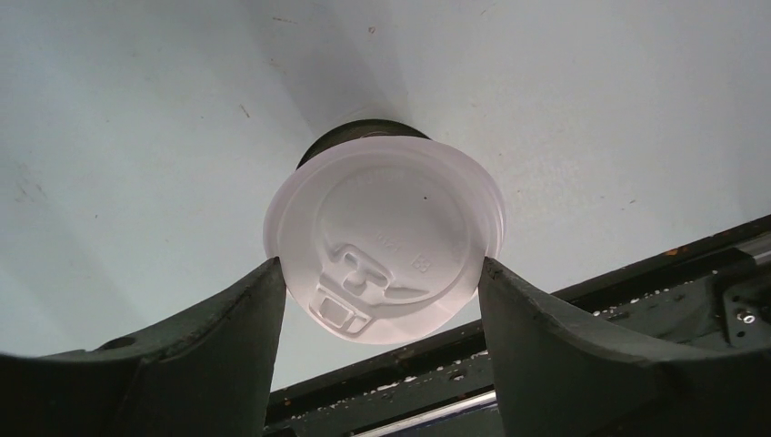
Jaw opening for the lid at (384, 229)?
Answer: Maybe 8cm.
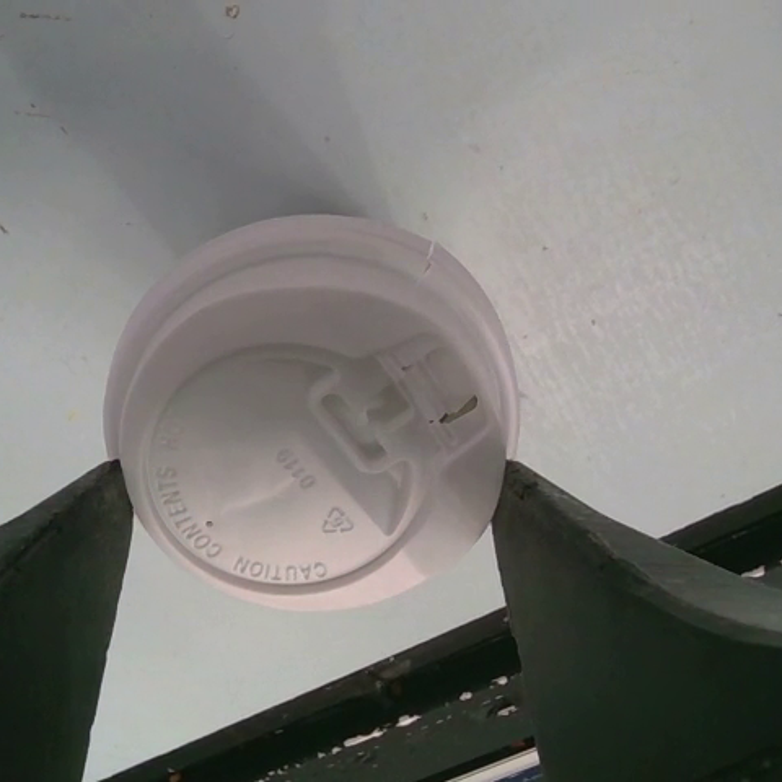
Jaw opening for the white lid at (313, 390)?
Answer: Maybe 8cm.
